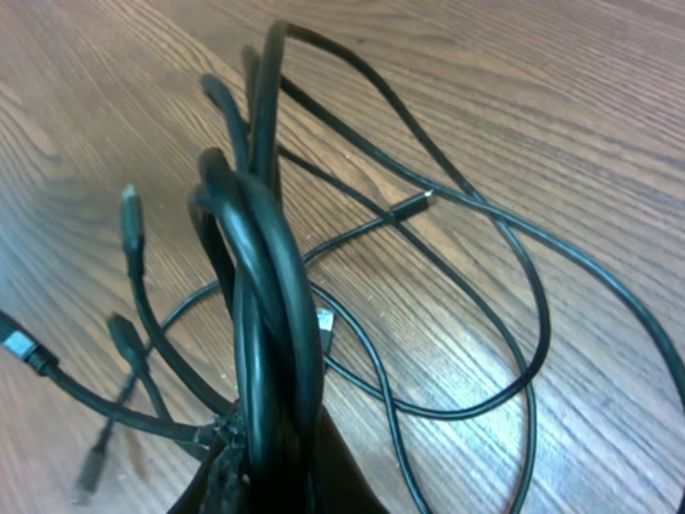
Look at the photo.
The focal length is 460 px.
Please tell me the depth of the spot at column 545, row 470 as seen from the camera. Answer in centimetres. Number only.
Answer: 22.8
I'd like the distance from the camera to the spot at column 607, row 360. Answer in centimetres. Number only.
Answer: 24.4
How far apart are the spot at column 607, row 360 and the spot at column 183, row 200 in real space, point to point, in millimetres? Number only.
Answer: 282
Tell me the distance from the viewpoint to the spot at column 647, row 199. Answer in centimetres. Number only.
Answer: 27.6
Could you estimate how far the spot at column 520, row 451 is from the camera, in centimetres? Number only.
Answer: 23.3
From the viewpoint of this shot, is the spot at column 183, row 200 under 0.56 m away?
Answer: yes
